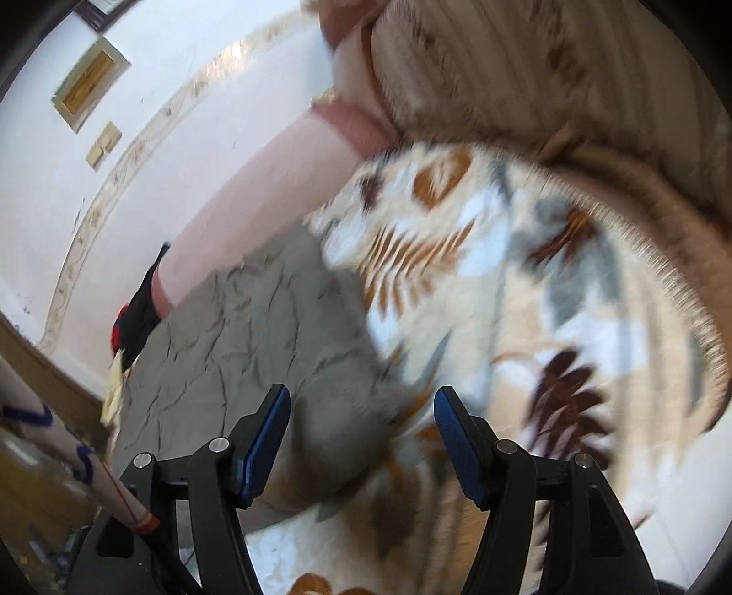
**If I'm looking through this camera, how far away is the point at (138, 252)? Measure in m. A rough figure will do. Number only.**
0.77

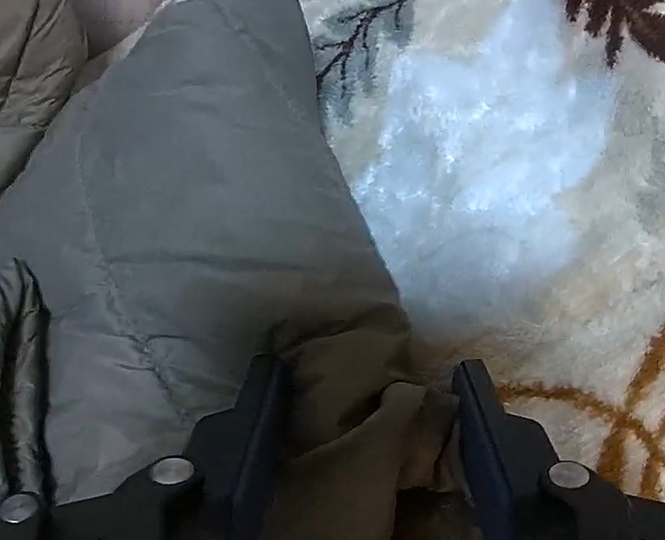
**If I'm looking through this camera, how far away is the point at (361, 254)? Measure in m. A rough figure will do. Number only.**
0.12

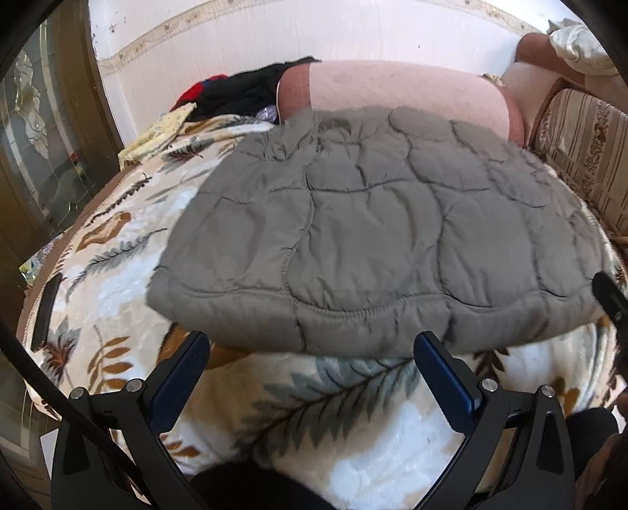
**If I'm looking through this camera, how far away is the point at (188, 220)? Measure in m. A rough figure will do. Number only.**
0.20

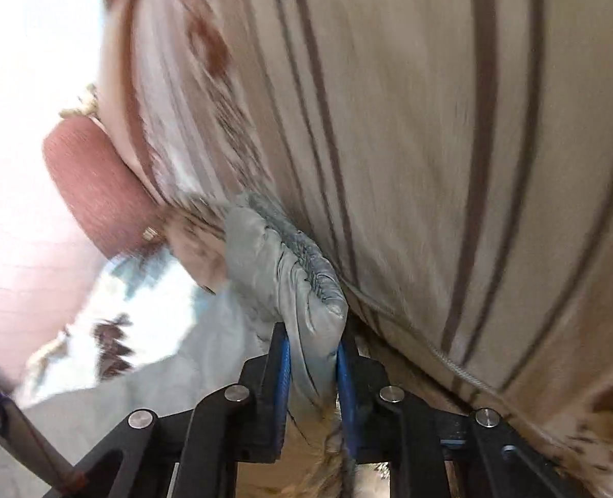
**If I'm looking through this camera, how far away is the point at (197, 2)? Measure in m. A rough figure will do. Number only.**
0.13

